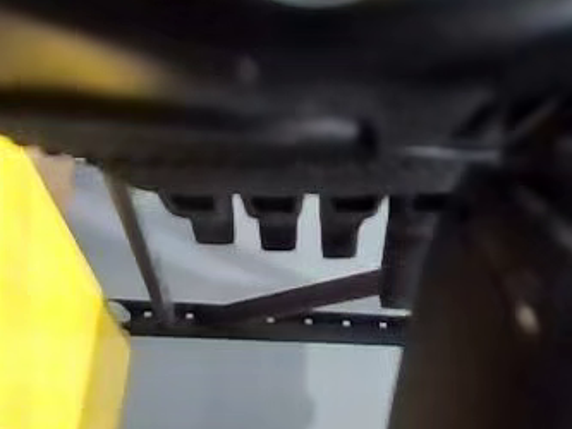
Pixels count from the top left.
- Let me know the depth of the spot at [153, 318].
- 70.8 centimetres
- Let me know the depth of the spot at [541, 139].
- 5.2 centimetres
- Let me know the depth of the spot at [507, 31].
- 4.5 centimetres
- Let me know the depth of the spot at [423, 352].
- 6.0 centimetres
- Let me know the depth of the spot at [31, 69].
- 5.1 centimetres
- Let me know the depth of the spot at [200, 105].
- 5.2 centimetres
